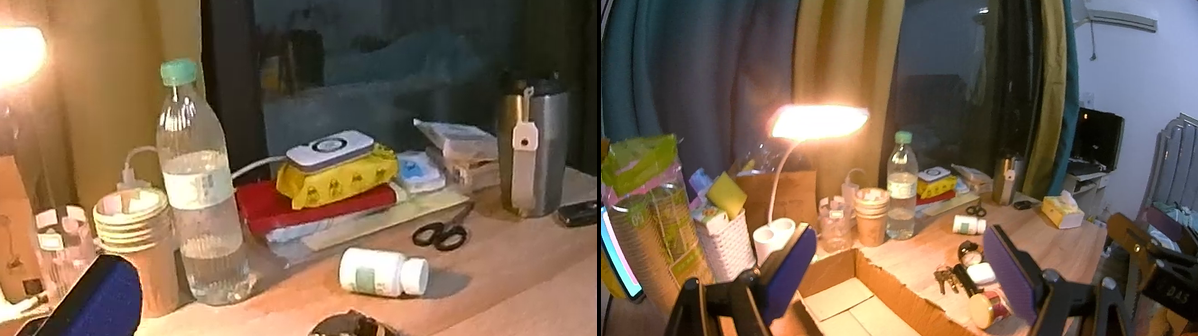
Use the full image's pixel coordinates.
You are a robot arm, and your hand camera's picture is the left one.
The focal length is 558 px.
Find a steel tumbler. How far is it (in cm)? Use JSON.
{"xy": [532, 150], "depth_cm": 58.8}
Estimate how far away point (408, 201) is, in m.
0.681
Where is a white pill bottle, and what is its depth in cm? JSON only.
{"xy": [383, 272], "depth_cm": 48.9}
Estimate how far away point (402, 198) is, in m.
0.678
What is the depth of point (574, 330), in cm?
41.7
